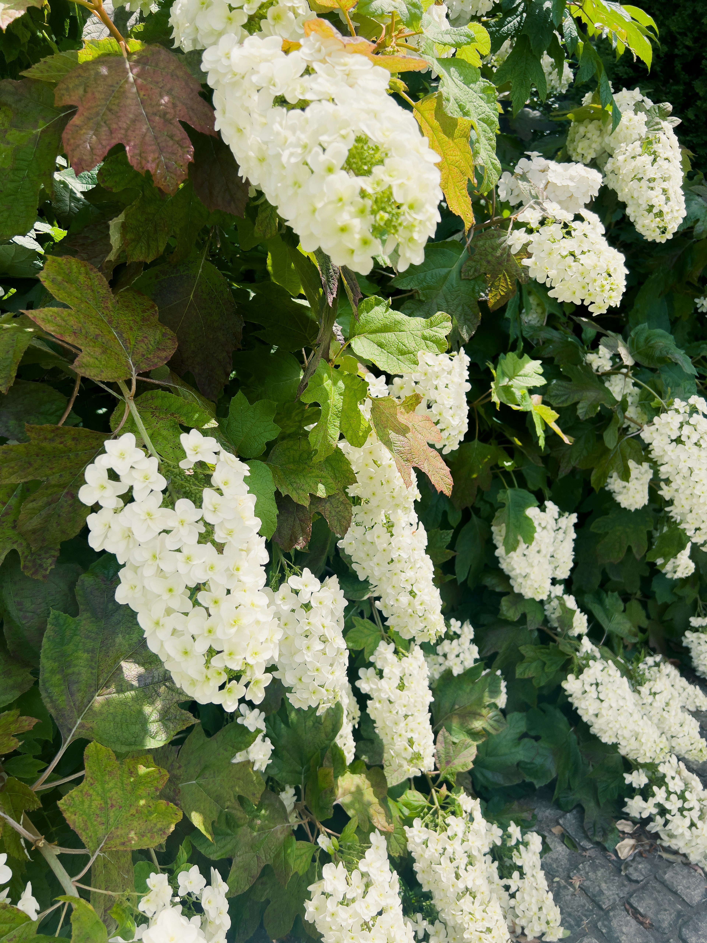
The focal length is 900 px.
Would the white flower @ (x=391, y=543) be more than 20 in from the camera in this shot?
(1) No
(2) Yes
2
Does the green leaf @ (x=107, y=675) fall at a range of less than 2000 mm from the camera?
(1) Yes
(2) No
1
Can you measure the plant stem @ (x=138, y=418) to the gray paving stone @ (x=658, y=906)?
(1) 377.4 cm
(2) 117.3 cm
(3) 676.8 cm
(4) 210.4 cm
2
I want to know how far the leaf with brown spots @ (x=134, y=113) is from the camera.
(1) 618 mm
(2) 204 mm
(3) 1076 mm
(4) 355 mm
1
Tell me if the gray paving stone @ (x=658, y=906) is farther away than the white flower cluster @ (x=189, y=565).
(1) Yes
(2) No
1
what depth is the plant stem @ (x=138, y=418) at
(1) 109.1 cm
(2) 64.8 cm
2
